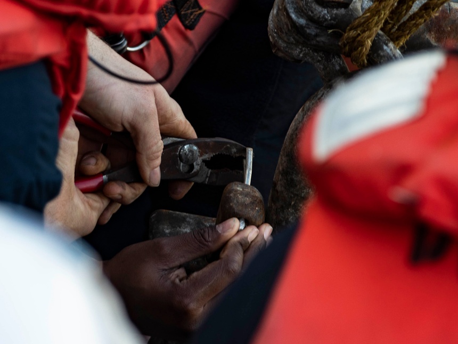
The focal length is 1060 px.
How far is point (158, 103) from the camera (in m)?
1.052
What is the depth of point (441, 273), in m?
0.600
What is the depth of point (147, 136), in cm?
102.1
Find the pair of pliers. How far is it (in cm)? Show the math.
Position in the image: (173, 159)
Edge pixels: (80, 130), (252, 164)
Span in pixels = √((252 - 80)² + (164 - 130)²) = 175 px
Real span ≈ 17.9 cm
Distance = focal length · real span / span in pixels = 1060 · 17.9 / 175 = 108.4 cm
